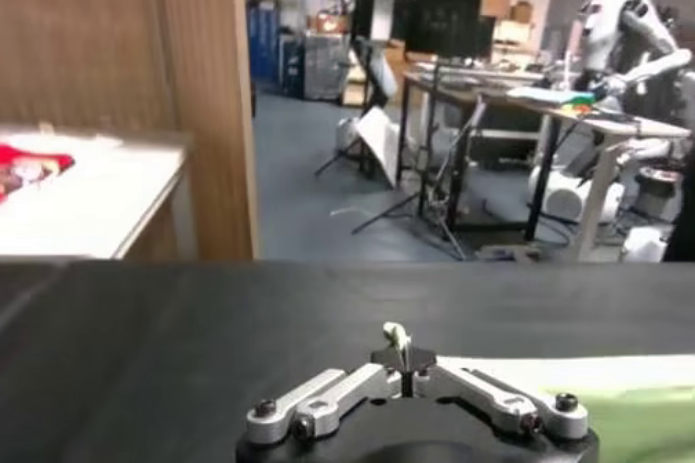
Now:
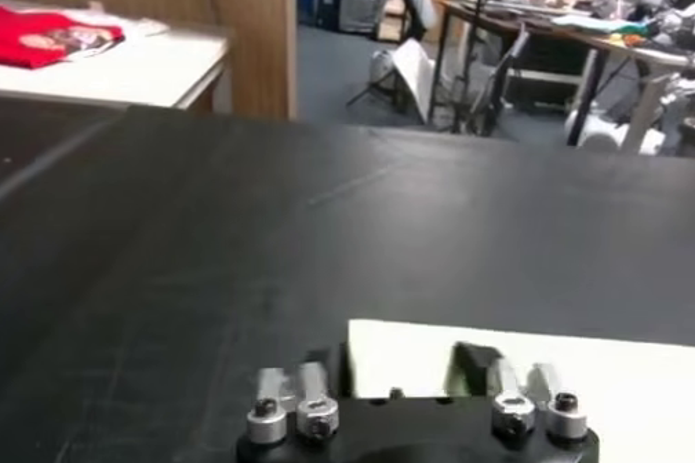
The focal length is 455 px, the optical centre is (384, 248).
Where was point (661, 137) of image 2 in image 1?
[621, 188]
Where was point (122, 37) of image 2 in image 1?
[70, 164]
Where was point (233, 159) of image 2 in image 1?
[177, 328]
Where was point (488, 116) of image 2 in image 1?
[454, 182]
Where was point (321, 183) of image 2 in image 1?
[273, 354]
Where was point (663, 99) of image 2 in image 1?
[619, 160]
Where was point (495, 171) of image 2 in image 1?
[458, 308]
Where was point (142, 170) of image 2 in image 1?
[73, 359]
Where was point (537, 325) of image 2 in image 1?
out of view
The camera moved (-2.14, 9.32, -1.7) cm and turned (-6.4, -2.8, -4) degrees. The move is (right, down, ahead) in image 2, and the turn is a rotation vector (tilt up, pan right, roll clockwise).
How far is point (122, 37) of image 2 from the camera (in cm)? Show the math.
Same point in image 1: (70, 164)
Lens distortion: small
With the camera's turn undone = (70, 164) rotated by (6.4, 2.8, 4) degrees = (101, 93)
Shift in y = 93 - 37 = 56 px
Pixels from centre = 93 - 248 = -155 px
Depth = (focal length × move down - pixels from centre × move ahead) / shift = (455 × 9.32 - (-155) × (-1.7)) / 56 = (4240.6 - 263.5) / 56 = 3977.1 / 56 = 71.0 cm
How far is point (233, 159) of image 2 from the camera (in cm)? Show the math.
Same point in image 1: (177, 328)
Lens distortion: small
With the camera's turn undone = (177, 328) rotated by (6.4, 2.8, 4) degrees = (202, 262)
Shift in y = 262 - 159 = 103 px
Pixels from centre = 262 - 248 = 14 px
Depth = (focal length × move down - pixels from centre × move ahead) / shift = (455 × 9.32 - 14 × (-1.7)) / 103 = (4240.6 - (-23.8)) / 103 = 4264.4 / 103 = 41.4 cm
